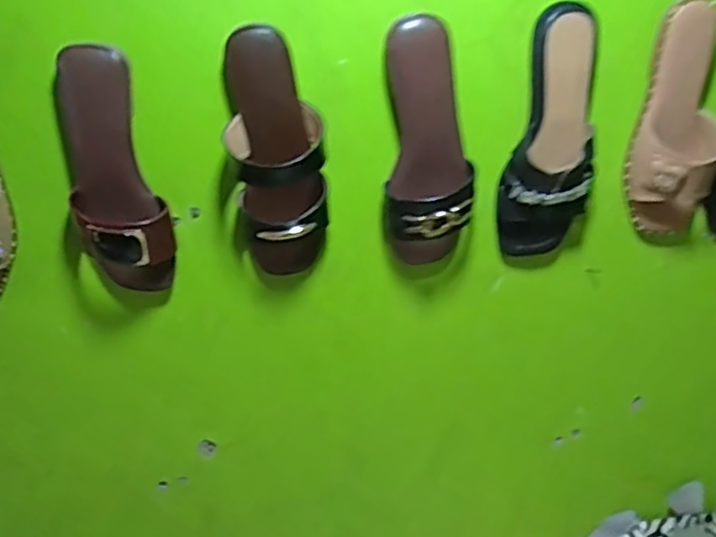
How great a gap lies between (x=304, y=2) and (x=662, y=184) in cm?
39.9

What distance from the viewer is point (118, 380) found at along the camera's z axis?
0.719 meters

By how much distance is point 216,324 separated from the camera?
2.301ft

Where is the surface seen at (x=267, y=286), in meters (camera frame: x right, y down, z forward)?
(-0.097, 0.019, 0.680)

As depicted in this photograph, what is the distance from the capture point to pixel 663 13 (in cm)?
62.6

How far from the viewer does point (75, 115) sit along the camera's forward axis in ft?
1.813

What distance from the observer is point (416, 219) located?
625 millimetres

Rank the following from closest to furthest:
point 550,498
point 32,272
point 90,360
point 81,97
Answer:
point 81,97, point 32,272, point 90,360, point 550,498

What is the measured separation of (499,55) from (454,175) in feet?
0.390

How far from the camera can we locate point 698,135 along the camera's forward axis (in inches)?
25.47

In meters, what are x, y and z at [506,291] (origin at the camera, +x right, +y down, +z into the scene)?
(0.174, 0.027, 0.740)

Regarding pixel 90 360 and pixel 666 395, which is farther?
pixel 666 395

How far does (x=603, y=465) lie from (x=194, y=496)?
1.823ft

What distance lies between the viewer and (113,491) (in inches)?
30.32

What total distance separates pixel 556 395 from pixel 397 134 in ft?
1.356

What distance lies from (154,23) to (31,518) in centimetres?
62.6

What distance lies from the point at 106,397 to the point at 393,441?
13.99 inches

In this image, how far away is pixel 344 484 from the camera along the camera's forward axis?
0.827 m

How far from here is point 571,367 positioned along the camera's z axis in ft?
2.607

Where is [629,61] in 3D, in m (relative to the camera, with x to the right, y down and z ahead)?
(0.275, -0.209, 0.644)

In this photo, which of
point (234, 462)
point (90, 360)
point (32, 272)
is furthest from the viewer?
point (234, 462)

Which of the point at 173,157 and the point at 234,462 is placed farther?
the point at 234,462

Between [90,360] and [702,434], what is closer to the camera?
[90,360]
